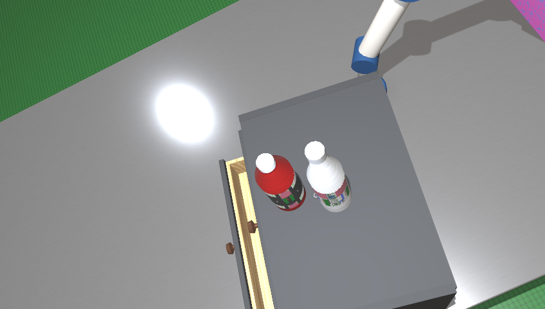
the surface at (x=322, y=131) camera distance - 1.0 m
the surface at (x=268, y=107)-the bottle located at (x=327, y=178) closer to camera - the bottle located at (x=327, y=178)
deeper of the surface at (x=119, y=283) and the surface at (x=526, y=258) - the surface at (x=119, y=283)
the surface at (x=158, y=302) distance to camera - 1.3 m
